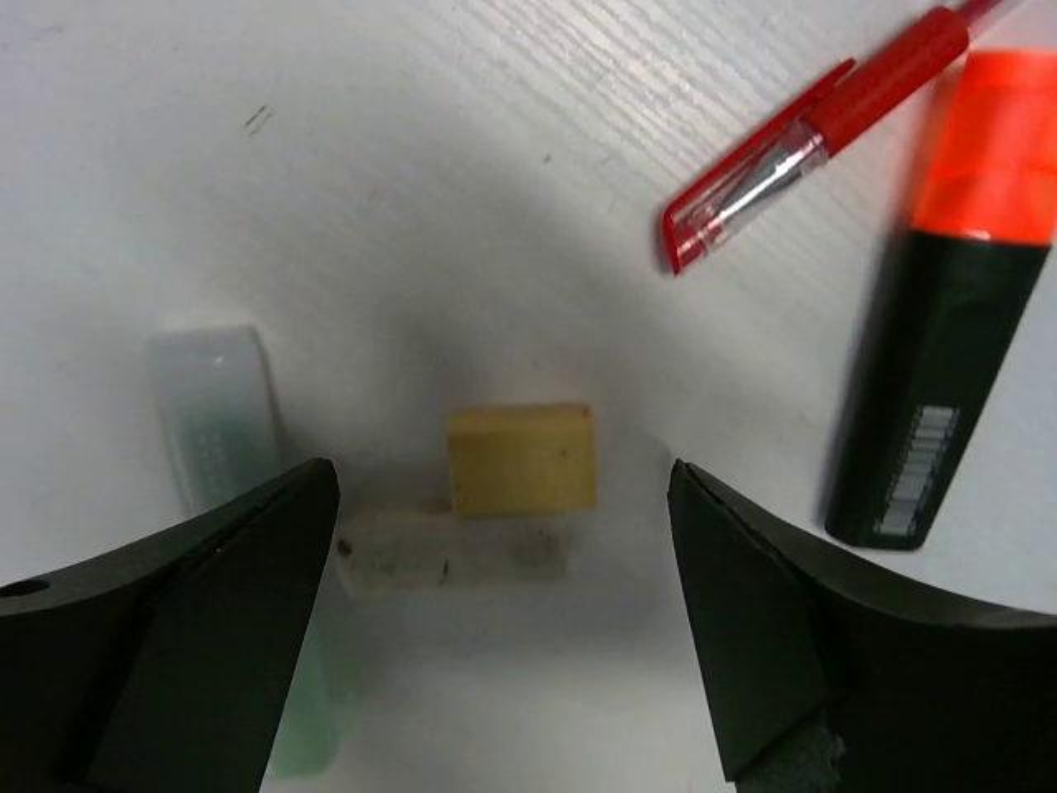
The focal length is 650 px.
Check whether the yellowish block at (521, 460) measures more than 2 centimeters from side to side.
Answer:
Yes
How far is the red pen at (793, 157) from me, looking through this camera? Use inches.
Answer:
I'd estimate 4.9 inches.
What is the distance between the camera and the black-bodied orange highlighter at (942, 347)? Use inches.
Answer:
Approximately 5.2 inches.
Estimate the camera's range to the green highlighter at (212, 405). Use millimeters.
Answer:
141 millimeters from the camera.
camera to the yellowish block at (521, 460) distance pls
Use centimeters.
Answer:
The yellowish block at (521, 460) sits about 14.2 centimeters away.
